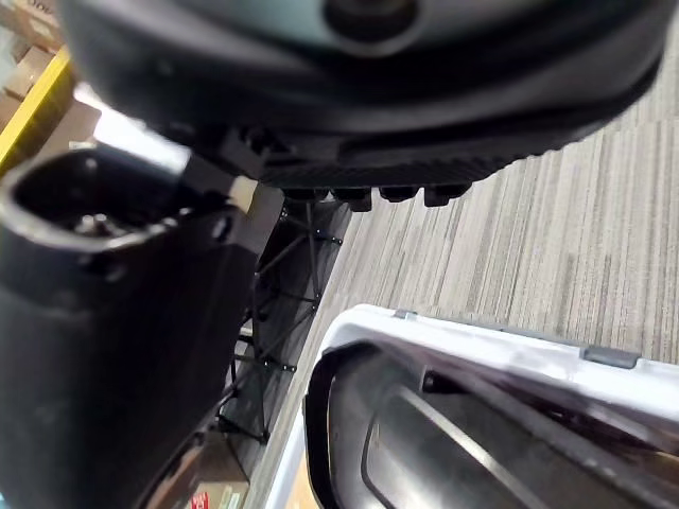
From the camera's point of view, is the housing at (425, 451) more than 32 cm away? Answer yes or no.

no

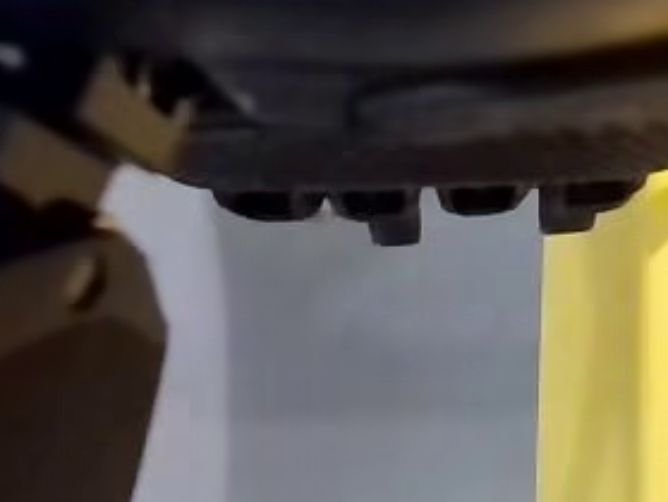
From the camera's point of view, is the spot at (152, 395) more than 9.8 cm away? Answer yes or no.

no

